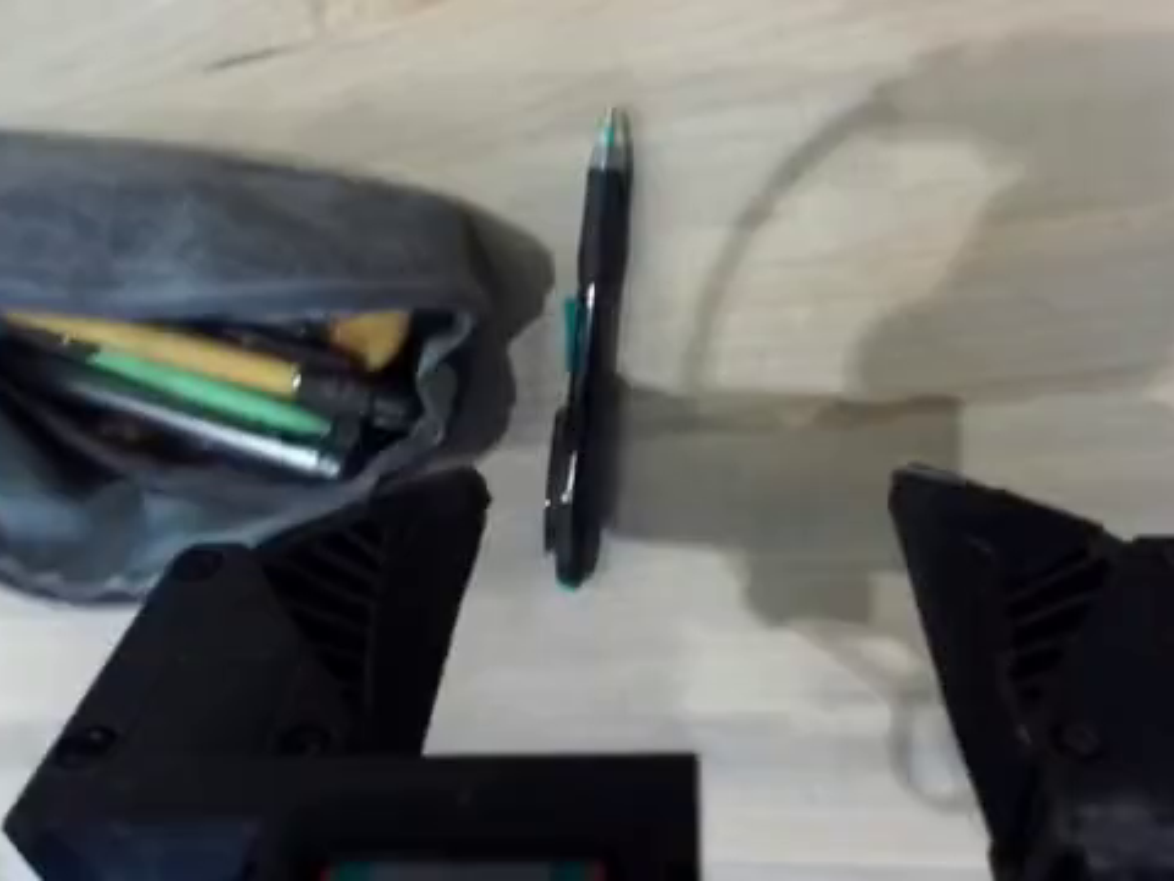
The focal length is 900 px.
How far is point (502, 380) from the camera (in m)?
0.284
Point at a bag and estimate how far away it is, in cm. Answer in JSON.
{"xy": [160, 245], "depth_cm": 21.4}
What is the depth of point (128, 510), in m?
0.248
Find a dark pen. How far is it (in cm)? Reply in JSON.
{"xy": [583, 343], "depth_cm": 26.5}
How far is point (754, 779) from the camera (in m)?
0.291
